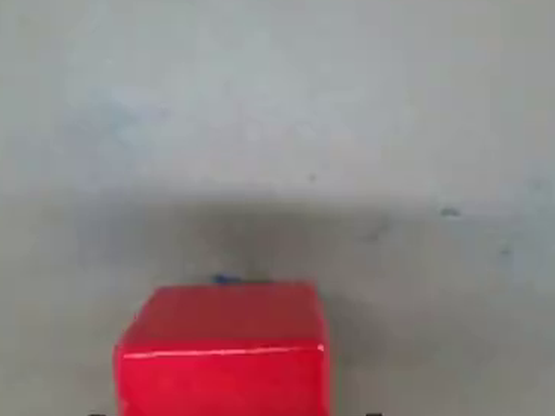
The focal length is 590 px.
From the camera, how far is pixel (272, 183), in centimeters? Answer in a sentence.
Along the camera's viewing axis, pixel (272, 183) is 25.4 cm out.

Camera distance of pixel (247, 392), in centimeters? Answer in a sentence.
Pixel (247, 392) lies at roughly 11.7 cm from the camera.

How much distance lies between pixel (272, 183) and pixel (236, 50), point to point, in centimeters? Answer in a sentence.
As the crow flies, pixel (272, 183) to pixel (236, 50) is 5.7 cm.

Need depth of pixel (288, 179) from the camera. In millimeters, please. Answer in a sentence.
Pixel (288, 179) lies at roughly 254 mm from the camera.

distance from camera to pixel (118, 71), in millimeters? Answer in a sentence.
The distance between the lens and pixel (118, 71) is 249 mm.

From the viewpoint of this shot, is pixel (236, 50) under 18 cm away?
no

